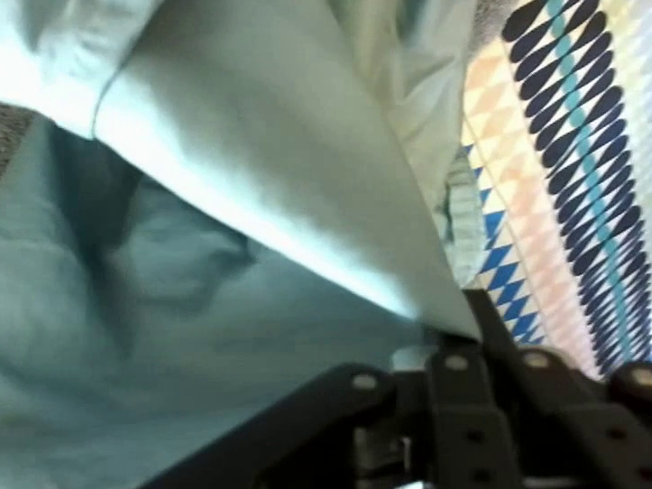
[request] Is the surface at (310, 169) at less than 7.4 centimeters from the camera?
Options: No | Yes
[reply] No
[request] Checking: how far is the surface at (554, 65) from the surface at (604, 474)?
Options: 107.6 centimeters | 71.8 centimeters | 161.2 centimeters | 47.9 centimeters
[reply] 47.9 centimeters
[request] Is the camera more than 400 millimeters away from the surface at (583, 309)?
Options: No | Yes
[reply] Yes
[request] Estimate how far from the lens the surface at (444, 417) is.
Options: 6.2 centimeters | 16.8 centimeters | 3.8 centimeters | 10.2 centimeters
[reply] 10.2 centimeters
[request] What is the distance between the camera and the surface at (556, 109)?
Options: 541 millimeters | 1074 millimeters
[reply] 541 millimeters
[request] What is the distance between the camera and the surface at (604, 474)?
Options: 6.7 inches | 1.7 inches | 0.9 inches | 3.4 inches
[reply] 3.4 inches
